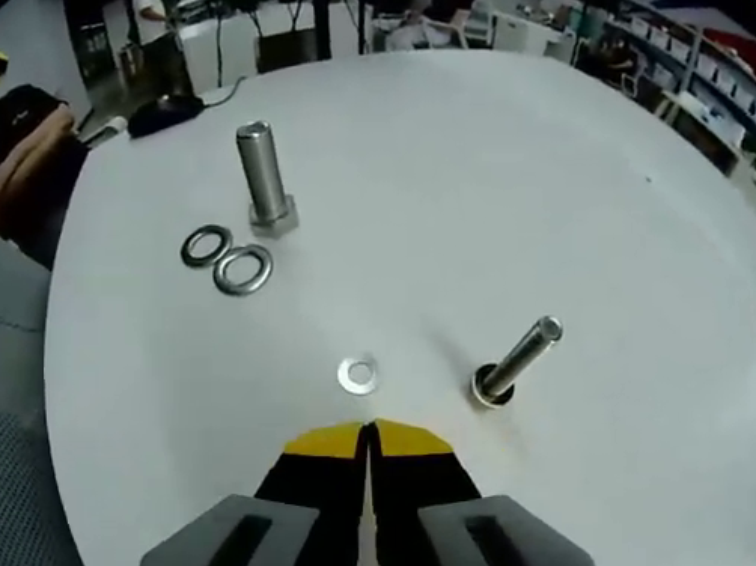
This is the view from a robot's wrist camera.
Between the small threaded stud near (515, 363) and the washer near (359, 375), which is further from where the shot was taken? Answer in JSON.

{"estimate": "washer"}

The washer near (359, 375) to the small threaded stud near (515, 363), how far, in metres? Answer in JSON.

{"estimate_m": 0.069}

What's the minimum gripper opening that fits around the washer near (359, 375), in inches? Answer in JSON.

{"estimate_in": 0.7}

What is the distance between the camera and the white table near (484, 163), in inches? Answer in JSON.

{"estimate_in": 9.5}

